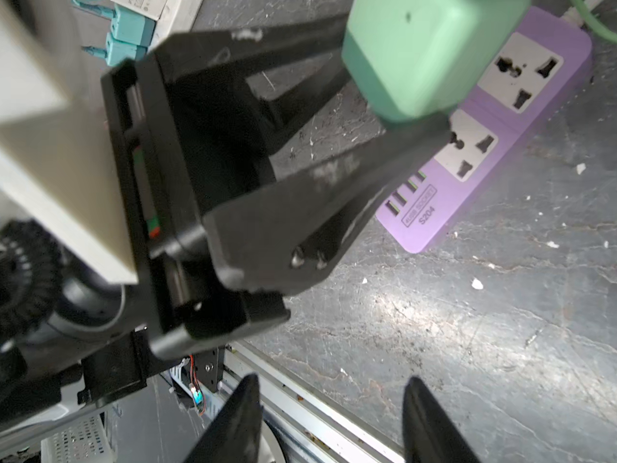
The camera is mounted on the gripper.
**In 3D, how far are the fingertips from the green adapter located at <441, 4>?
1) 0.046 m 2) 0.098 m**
2)

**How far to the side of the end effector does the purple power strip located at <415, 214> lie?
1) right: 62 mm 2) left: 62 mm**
1)

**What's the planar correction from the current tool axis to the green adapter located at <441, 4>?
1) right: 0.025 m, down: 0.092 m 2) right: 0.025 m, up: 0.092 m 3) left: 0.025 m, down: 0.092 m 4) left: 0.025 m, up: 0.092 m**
2)

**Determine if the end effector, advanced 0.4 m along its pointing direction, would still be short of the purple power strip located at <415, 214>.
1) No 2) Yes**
1)

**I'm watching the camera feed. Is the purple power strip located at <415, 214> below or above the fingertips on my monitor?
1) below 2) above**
2)

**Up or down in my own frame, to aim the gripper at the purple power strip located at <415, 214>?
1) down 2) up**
1)

